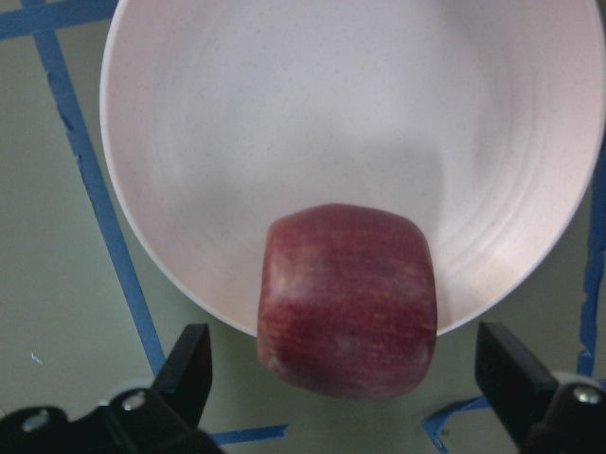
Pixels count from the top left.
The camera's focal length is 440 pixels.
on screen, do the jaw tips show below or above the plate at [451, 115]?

In the shot, the jaw tips are below the plate at [451, 115].

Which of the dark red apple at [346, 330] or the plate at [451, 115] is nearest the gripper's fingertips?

Go with the dark red apple.

